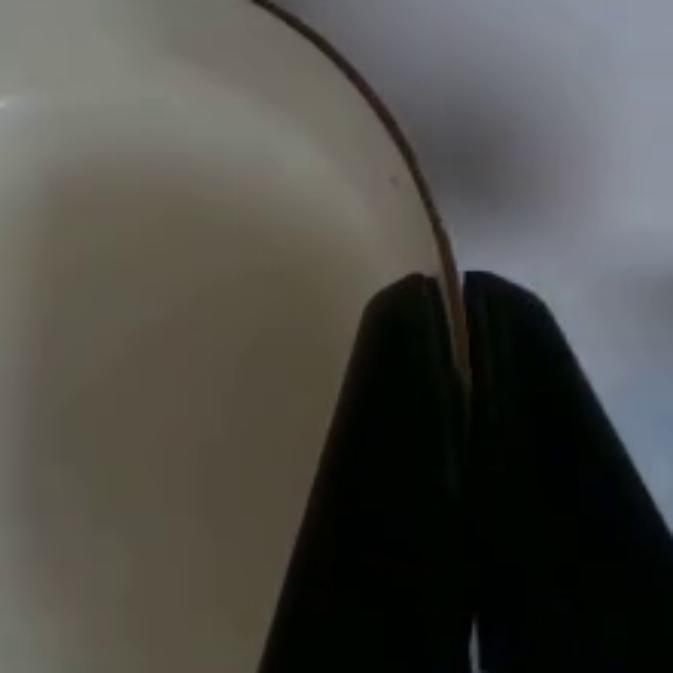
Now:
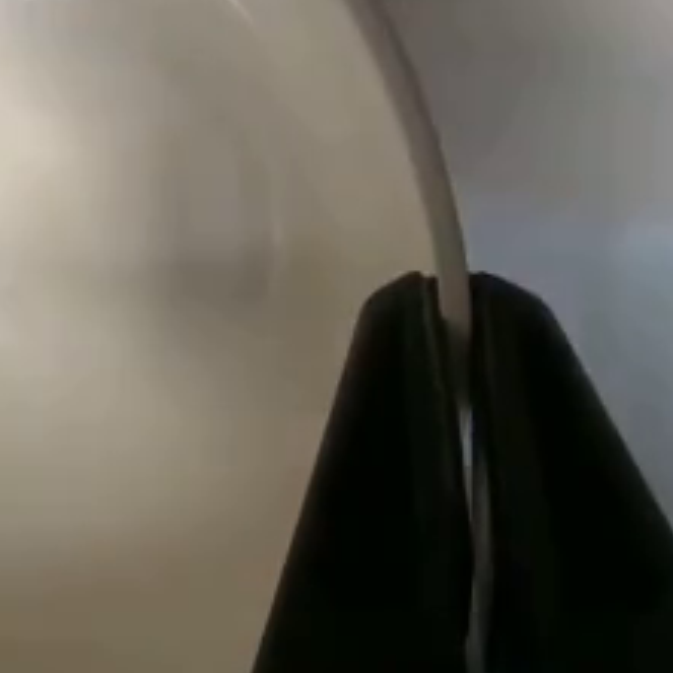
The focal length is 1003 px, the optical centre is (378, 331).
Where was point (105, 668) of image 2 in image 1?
out of view
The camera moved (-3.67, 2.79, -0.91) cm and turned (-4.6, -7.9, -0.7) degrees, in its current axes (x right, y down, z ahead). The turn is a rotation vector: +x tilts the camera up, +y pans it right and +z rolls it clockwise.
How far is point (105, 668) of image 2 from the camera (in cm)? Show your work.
Same point in image 1: out of view, so can't triangulate
Depth by eye: about 15.9 cm
